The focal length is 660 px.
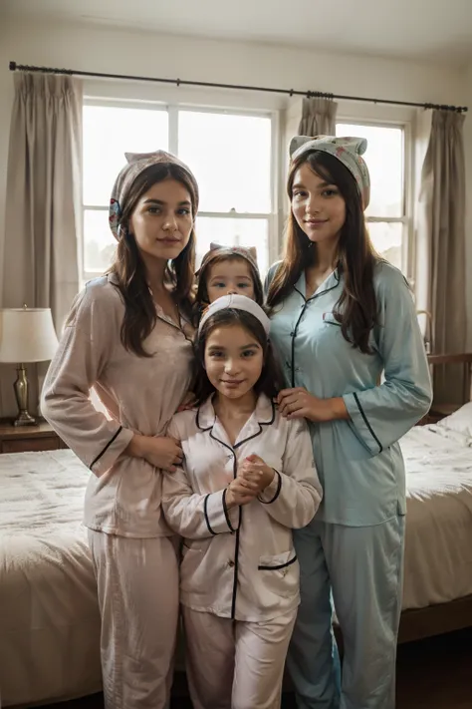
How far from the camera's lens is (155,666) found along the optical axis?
1.53 m

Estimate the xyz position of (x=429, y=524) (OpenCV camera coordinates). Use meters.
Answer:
(0.64, 0.56, 2.21)

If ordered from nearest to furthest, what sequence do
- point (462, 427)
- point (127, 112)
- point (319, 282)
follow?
point (319, 282), point (462, 427), point (127, 112)

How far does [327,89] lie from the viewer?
163 inches

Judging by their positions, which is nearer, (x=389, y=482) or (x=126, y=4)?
(x=389, y=482)

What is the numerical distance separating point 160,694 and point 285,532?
466 mm

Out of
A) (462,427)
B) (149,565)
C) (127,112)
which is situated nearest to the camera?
(149,565)

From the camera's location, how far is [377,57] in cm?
423

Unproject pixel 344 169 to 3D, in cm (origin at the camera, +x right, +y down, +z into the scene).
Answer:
(28, -47, 169)

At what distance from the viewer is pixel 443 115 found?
433 cm

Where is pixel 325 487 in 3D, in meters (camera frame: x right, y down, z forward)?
(0.23, 0.33, 1.68)

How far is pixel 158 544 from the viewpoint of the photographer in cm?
155

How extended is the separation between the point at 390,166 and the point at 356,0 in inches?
50.6

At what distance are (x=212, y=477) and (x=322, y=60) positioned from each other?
335 centimetres

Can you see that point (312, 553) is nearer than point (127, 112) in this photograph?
Yes

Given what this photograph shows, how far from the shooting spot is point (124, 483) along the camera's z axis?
5.09ft

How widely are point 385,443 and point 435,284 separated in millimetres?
2906

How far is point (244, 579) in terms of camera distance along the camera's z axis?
5.03 ft

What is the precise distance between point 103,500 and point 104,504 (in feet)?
0.03

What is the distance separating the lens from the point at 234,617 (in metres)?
1.53

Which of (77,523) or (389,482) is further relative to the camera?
(77,523)

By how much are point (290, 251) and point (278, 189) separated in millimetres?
2473

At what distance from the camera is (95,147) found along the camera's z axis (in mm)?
3883
